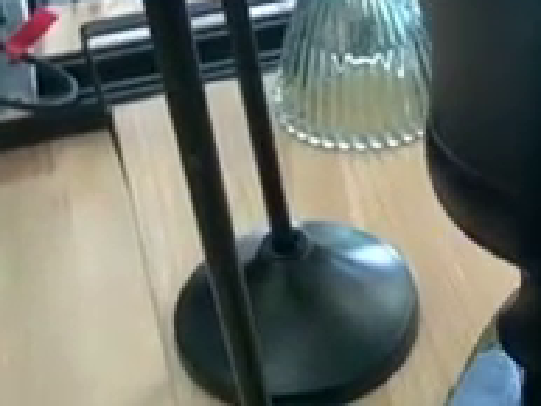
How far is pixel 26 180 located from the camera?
1.932 feet

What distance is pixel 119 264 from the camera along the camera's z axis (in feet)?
1.70

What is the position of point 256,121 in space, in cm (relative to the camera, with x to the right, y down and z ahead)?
(-0.2, -1.8, 21.2)

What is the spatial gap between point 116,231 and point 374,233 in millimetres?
272

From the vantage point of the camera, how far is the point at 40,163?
60.0 centimetres

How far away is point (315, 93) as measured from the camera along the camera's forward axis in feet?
1.07

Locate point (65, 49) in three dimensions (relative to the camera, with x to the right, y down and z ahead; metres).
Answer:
(-0.132, -0.103, 0.663)

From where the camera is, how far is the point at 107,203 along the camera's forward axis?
56.1 cm

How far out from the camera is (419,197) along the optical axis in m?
0.30

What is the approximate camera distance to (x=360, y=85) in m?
0.32

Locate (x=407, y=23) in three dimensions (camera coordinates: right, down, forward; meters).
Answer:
(0.049, -0.063, 0.321)

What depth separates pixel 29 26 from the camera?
24.32 inches

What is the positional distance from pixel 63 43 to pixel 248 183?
1.271 ft

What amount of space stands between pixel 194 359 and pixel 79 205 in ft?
1.08

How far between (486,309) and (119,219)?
12.76 inches

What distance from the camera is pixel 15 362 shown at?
0.47 metres

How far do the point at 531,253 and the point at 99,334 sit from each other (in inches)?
16.19
